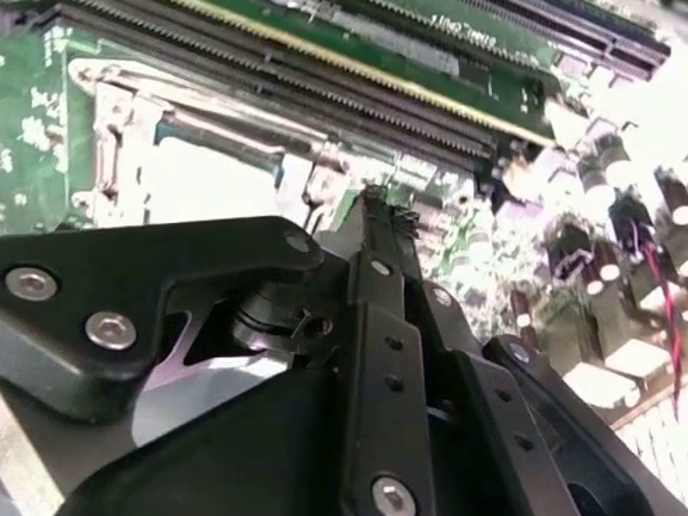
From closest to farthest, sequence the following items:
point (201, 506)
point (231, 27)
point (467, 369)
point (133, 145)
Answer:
point (201, 506) < point (467, 369) < point (231, 27) < point (133, 145)

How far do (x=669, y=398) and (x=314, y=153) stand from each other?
140 millimetres

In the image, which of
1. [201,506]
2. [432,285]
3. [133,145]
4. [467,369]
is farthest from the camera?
[133,145]

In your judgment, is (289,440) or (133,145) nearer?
(289,440)

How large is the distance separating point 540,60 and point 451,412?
10.3cm

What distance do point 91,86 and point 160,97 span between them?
2.3 centimetres

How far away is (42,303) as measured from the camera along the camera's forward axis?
6.9 centimetres

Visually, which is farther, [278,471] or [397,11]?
[397,11]

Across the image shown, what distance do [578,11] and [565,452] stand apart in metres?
0.100

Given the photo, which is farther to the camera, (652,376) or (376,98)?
(652,376)

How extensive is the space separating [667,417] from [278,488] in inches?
6.51

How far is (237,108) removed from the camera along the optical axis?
0.170 meters

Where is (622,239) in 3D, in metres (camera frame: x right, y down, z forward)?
(0.085, -0.006, 0.171)

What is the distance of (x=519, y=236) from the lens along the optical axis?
0.192 m

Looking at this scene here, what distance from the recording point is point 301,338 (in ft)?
0.359

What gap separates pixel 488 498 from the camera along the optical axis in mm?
75

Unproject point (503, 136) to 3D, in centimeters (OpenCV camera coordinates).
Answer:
(4.5, -3.5, 16.0)

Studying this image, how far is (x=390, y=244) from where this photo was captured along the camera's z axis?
14.2 centimetres

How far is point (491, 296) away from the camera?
0.214 metres

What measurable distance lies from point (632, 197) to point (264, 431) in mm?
149

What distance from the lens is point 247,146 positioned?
17.6cm

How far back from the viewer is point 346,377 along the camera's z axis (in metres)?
0.081

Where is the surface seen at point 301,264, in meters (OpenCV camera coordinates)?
(-0.008, 0.001, 0.110)
